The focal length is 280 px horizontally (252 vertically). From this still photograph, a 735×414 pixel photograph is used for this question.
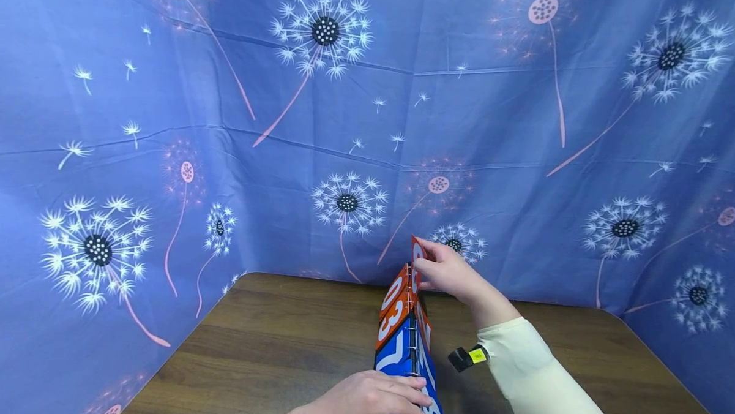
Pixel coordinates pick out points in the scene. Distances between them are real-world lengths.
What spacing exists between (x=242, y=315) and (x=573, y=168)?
0.82m

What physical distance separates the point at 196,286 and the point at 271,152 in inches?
14.45

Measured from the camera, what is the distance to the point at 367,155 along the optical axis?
2.015ft

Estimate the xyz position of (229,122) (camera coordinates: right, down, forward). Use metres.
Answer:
(-0.299, -0.203, 0.610)

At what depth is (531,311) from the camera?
2.424ft

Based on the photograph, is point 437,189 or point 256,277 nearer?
point 437,189

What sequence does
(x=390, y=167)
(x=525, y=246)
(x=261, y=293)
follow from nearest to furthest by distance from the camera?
(x=390, y=167) < (x=525, y=246) < (x=261, y=293)

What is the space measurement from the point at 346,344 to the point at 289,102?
576 millimetres

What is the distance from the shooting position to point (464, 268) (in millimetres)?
419

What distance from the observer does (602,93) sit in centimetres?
53.8

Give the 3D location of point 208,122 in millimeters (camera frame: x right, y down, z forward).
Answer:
(-342, -201, 603)

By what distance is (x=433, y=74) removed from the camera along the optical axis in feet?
1.74

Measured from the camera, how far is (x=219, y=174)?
0.65 metres

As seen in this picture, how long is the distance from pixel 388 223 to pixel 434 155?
20.3cm

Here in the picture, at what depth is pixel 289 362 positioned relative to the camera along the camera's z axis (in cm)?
56.5

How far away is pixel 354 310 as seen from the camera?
707 mm

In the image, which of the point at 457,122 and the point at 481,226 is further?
the point at 481,226

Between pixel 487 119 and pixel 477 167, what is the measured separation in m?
0.11

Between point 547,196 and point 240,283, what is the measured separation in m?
0.82

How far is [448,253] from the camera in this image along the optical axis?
1.467 ft

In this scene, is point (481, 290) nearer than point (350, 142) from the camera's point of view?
Yes

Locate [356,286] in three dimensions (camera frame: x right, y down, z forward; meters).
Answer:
(-0.033, 0.252, 0.813)

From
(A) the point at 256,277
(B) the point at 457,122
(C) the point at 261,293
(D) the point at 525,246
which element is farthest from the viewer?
(A) the point at 256,277
